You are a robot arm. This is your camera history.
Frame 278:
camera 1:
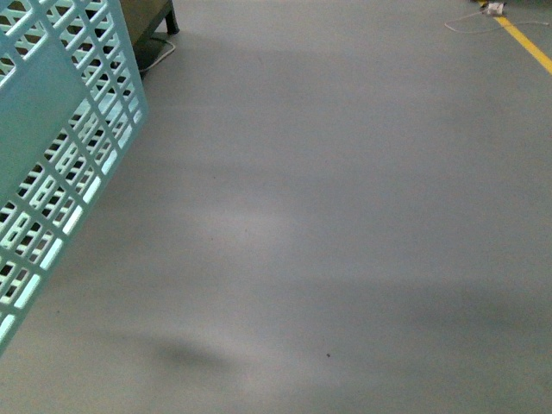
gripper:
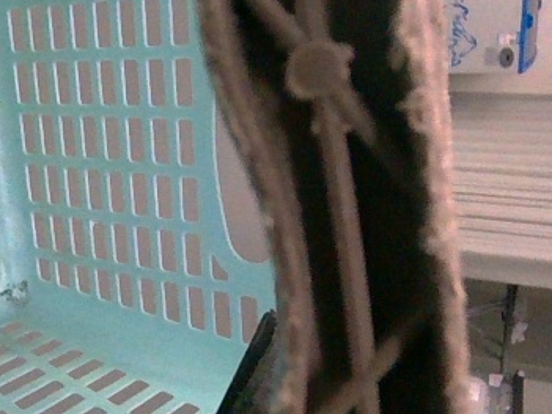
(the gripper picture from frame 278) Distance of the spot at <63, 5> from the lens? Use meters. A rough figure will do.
0.30 meters
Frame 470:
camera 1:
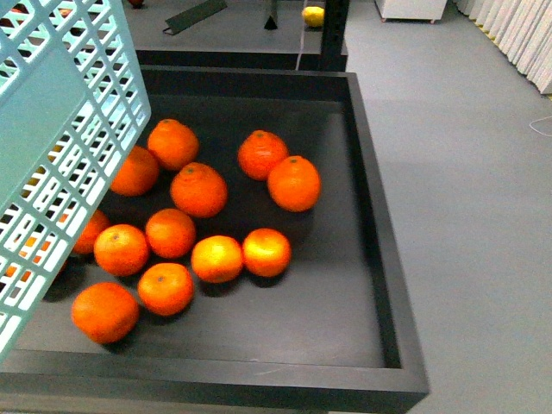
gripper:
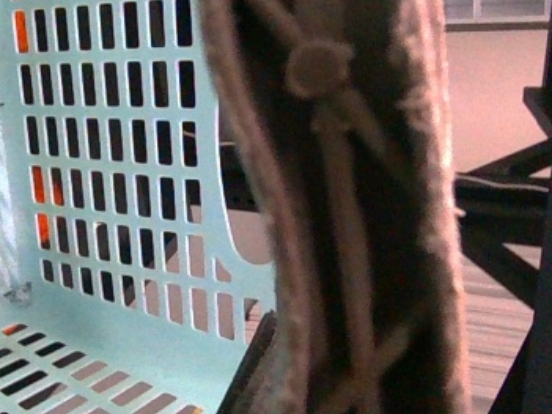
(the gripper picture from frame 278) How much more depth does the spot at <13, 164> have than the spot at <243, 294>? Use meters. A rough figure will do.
0.06 meters
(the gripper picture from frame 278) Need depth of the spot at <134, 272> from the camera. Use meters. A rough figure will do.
0.32 meters
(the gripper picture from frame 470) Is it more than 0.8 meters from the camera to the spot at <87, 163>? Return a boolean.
false
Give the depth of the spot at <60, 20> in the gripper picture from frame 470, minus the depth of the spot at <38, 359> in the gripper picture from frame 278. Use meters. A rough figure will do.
0.05 meters
